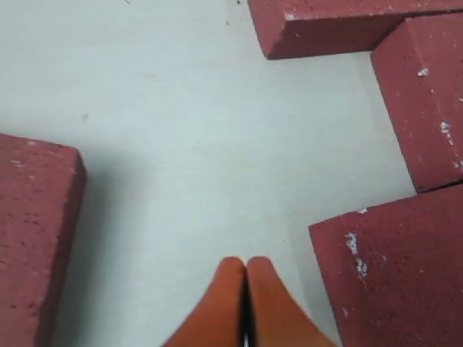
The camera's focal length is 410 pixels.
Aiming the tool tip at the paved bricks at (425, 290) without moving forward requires eleven centimetres to the right and seven centimetres down.
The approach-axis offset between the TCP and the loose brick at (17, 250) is seven centimetres.
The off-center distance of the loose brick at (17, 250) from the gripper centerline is eleven centimetres to the left.
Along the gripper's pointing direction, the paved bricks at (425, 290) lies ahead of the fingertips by ten centimetres.
